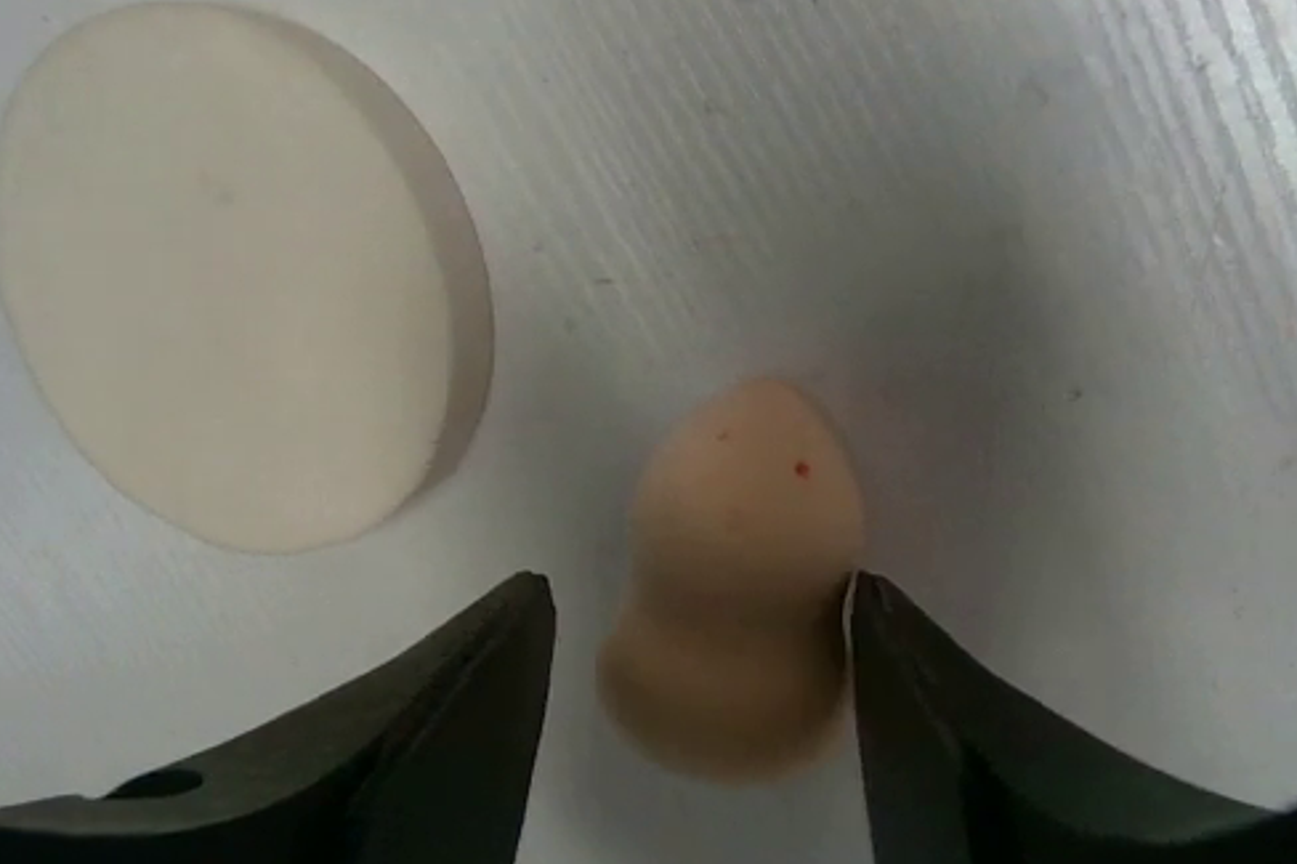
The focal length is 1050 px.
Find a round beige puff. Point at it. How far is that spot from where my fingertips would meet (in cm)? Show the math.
Where the fingertips would meet: at (700, 597), depth ≈ 14.9 cm
Round beige puff: at (240, 264), depth ≈ 15.8 cm
Forward = object depth − fingertip depth = 15.8 − 14.9 = 0.9 cm
Right of the fingertips ≈ -7.1 cm
Down from the fingertips ≈ -5.0 cm
Distance = √(forward² + right² + down²) = √(0.9² + (-7.1)² + (-5.0)²) = 8.7 cm
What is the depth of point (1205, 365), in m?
0.138
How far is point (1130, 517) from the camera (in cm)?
14.8
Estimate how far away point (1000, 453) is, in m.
0.149
